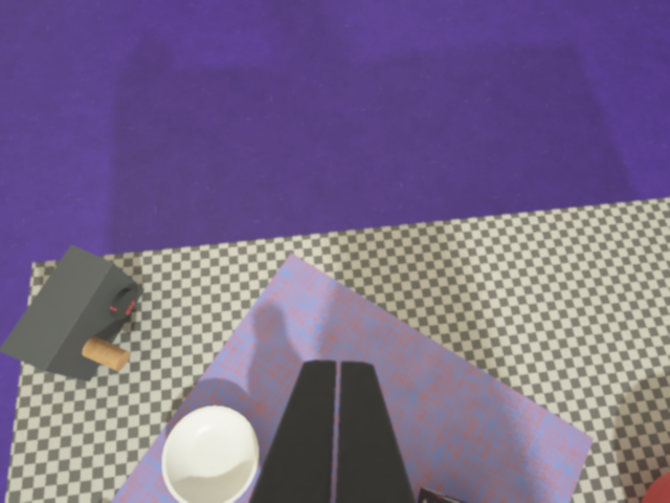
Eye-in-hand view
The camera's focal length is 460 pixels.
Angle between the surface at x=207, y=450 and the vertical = 90°
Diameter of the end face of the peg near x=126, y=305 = 3.1 centimetres
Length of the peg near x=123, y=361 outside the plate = 3.5 centimetres
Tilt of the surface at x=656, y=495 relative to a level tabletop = 80°
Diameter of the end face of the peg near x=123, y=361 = 1.9 centimetres
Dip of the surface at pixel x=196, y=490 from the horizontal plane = 47°
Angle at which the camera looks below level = 68°
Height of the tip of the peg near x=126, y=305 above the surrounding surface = 0.6 centimetres
